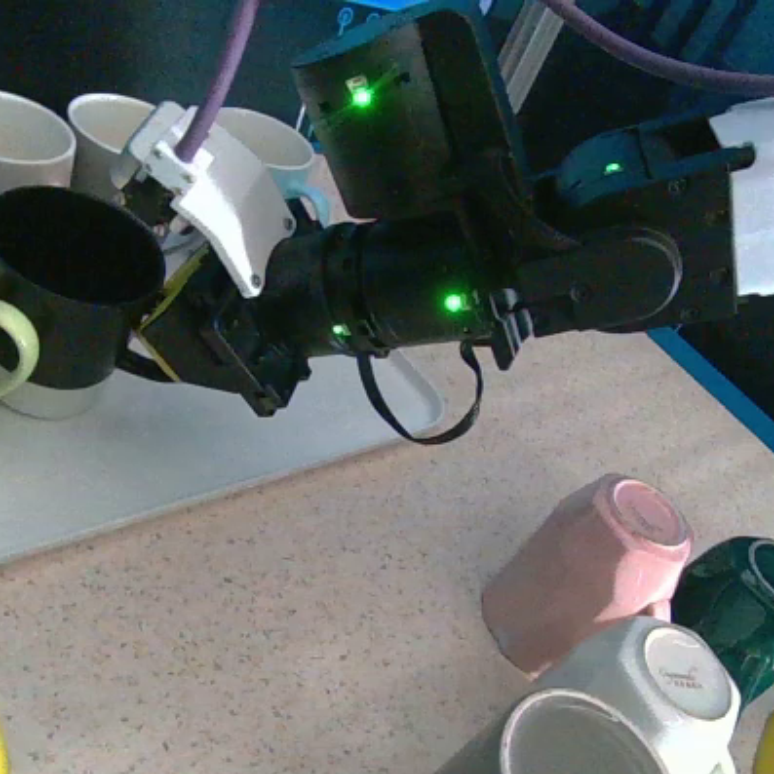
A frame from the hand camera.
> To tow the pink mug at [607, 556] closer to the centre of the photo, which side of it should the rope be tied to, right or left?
left
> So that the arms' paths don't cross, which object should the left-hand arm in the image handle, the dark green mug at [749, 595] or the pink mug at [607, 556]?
the pink mug
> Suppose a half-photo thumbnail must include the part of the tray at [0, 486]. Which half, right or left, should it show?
left
